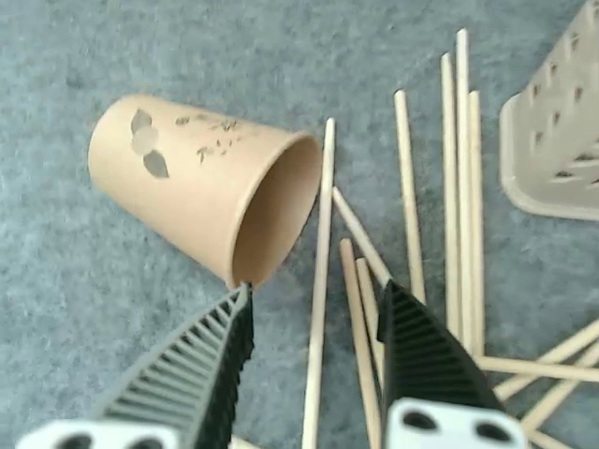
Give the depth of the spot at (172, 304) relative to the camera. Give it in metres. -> 0.20 metres
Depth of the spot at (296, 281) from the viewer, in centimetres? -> 20 centimetres
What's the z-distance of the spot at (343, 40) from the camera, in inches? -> 9 inches
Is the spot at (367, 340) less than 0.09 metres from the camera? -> no
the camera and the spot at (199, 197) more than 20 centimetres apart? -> no
